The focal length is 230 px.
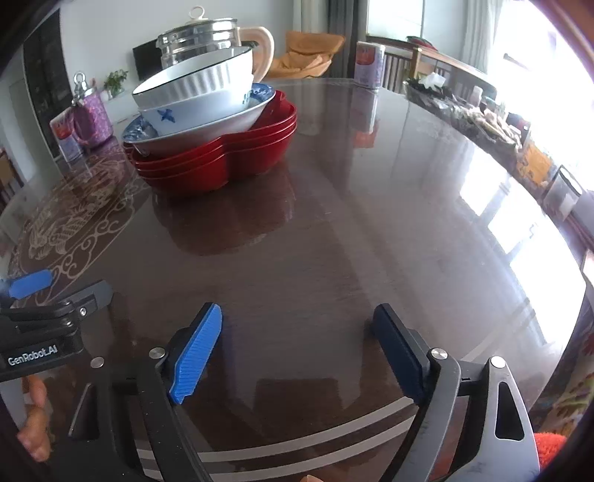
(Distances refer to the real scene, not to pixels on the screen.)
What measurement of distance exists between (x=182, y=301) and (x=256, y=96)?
19.6 cm

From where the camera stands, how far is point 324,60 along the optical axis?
4.570 feet

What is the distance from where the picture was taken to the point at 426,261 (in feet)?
0.47

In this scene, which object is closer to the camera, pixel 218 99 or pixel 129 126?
pixel 218 99

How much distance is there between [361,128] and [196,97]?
0.738 feet

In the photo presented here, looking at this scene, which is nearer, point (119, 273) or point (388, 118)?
point (119, 273)

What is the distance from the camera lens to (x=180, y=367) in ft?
0.22

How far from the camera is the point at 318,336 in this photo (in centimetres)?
11.5

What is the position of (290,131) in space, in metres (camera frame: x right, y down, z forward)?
(-0.003, -0.095, 0.173)

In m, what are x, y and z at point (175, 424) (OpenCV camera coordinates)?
(-0.032, 0.048, 0.041)

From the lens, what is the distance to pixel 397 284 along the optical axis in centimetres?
13.3

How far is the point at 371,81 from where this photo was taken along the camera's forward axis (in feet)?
1.37

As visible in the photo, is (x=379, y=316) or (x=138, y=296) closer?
(x=379, y=316)

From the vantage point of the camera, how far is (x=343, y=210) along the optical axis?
17.4cm

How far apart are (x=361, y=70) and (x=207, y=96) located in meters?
0.46

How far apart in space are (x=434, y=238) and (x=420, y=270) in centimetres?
3.8

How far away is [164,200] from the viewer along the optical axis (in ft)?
0.62

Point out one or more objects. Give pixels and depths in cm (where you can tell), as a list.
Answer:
- glass kettle (200, 41)
- blue-patterned bowl (206, 118): 15.0 cm
- glossy table (334, 230): 16.1 cm
